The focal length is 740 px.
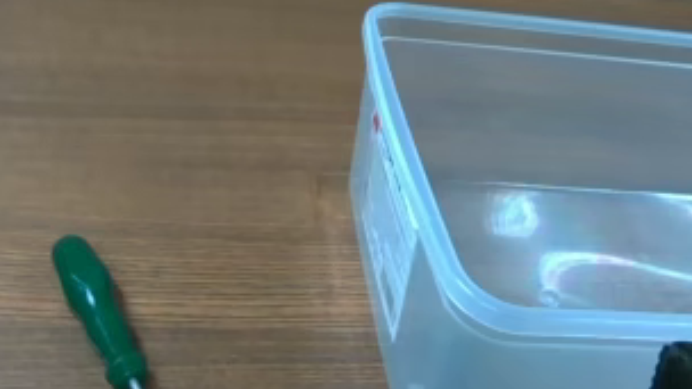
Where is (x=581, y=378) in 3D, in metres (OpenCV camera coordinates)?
(0.068, 0.053, 0.225)

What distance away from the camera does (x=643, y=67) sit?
1.191ft

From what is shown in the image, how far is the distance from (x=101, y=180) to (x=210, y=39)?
15.2cm

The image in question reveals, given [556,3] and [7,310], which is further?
[556,3]

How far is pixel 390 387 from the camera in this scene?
0.977ft

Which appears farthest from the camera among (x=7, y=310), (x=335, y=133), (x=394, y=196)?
(x=335, y=133)

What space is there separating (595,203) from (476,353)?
223 millimetres

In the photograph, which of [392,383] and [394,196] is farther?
[392,383]

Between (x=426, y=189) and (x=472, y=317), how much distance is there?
0.047m

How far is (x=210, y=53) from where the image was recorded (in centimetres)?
45.7

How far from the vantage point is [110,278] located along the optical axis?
301 millimetres

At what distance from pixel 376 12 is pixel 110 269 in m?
0.159

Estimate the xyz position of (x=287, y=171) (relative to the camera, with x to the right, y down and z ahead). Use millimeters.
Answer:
(-31, -12, 384)

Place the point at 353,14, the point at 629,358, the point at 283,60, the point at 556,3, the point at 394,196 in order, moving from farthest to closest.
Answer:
the point at 556,3 → the point at 353,14 → the point at 283,60 → the point at 394,196 → the point at 629,358

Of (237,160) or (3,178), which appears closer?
(3,178)

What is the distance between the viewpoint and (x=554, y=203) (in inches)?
15.87

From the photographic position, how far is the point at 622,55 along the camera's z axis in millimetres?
357

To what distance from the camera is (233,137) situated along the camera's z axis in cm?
39.7

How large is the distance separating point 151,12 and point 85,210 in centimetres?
19.7

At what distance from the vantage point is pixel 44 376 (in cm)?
27.1

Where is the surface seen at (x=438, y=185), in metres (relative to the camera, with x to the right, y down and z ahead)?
(0.047, -0.005, 0.389)

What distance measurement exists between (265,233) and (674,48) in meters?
0.217

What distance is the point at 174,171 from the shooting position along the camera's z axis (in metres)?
0.367
